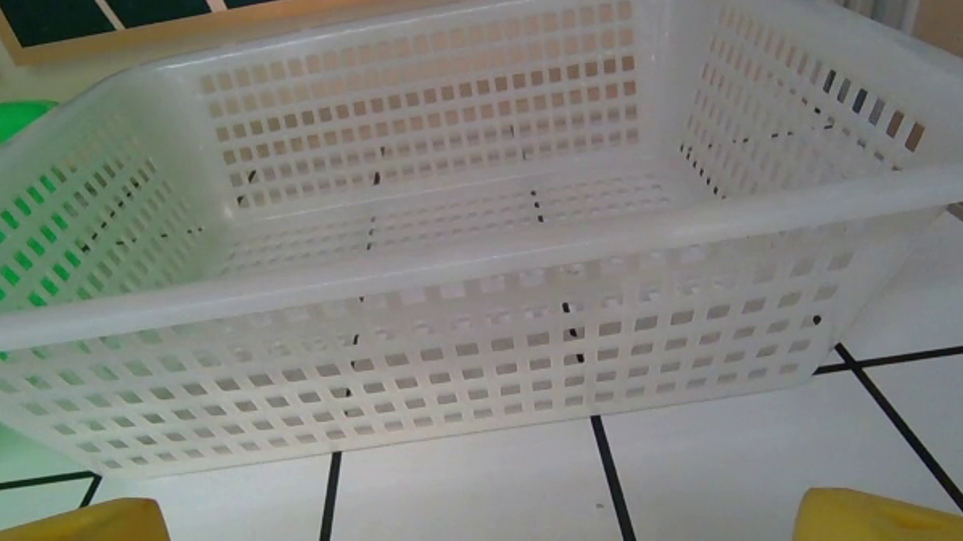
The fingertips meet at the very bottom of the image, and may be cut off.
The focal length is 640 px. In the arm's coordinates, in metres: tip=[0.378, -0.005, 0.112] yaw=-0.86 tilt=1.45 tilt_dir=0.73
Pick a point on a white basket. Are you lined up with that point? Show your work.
White basket: pixel (430, 287)
Spot straight below the gripper: below the image
Error right in the image ≈ -0.011 m
Error up in the image ≈ 0.076 m
Image right, in the arm's axes = (cos(yaw), sin(yaw)) = (cos(-0.86), sin(-0.86)) = (0.652, -0.758)
Image up, in the arm's axes = (-sin(yaw), cos(yaw)) = (0.758, 0.652)
Move = error right × image right + error up × image up = -0.011 × (0.652, -0.758) + 0.076 × (0.758, 0.652) = (0.050, 0.058) m
Target = tip + move = (0.378, -0.005) + (0.050, 0.058) = (0.428, 0.053) m
Distance to move = √(0.050² + 0.058²) = 0.077 m
Lined up (within 0.02 m)? 0.077 ≥ 0.02, so no
